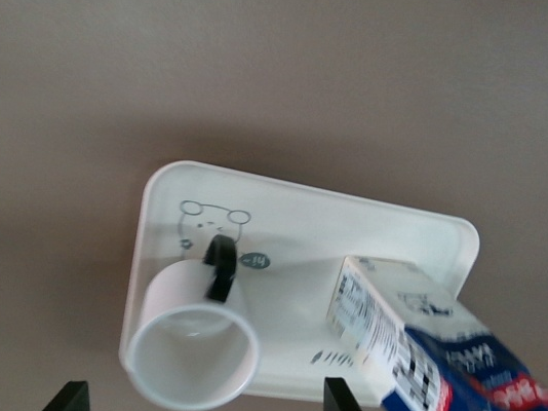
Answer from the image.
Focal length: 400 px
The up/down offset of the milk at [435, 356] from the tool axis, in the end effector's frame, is 0.8 in down.
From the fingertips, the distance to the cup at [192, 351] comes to 8.1 in.
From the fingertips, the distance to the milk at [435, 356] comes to 6.4 in.
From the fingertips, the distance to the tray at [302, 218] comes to 8.3 in.
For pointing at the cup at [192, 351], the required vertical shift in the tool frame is down.
